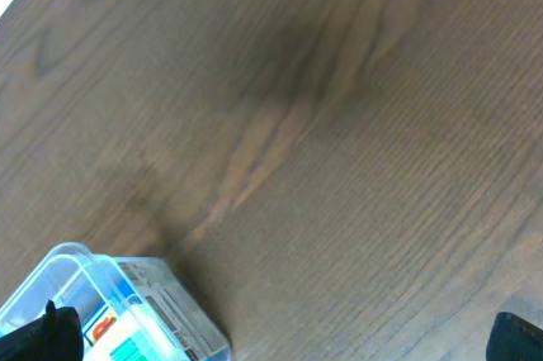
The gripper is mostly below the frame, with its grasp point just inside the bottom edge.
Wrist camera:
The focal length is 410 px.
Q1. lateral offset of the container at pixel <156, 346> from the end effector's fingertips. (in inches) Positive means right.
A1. -3.3

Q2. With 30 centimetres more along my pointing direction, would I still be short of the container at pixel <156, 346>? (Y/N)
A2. N.

